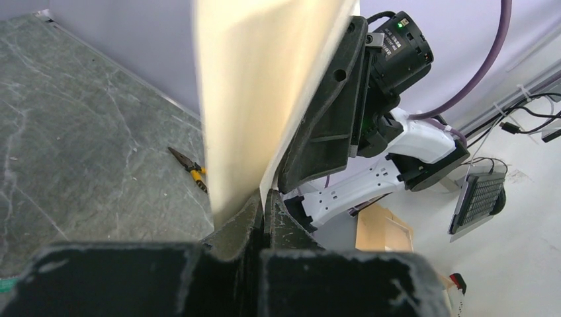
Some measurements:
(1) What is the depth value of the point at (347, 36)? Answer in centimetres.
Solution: Roughly 17.9 cm.
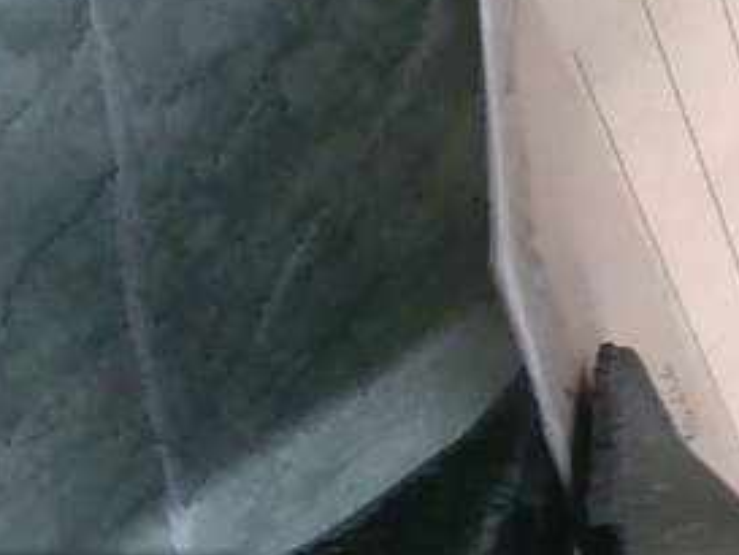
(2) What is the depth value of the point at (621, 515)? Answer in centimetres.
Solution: Roughly 8.8 cm.
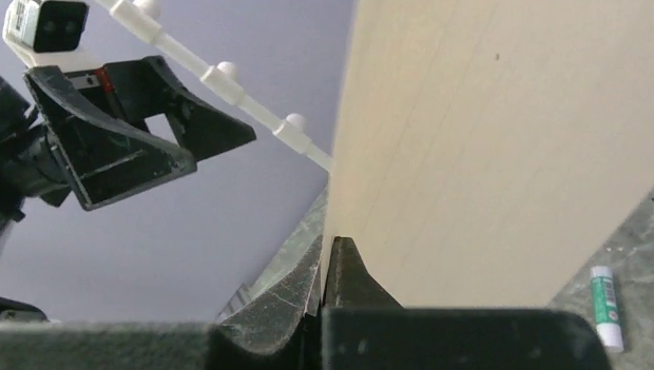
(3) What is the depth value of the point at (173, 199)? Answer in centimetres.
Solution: Roughly 85.5 cm.
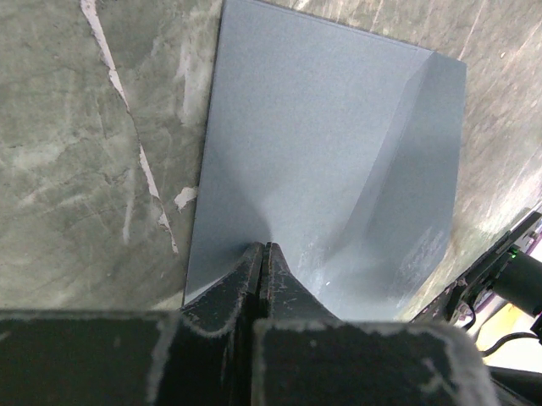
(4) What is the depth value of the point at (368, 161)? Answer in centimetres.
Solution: Roughly 17.2 cm.
